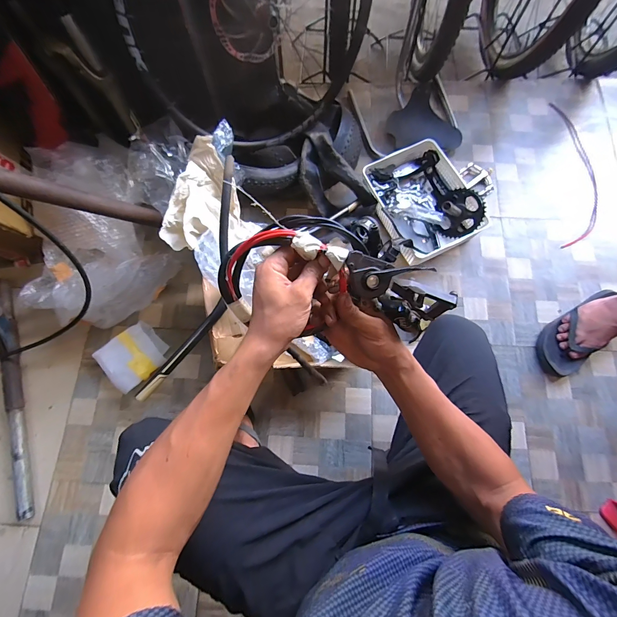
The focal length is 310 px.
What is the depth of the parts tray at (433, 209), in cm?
92.4
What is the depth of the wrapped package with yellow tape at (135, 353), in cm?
80.3
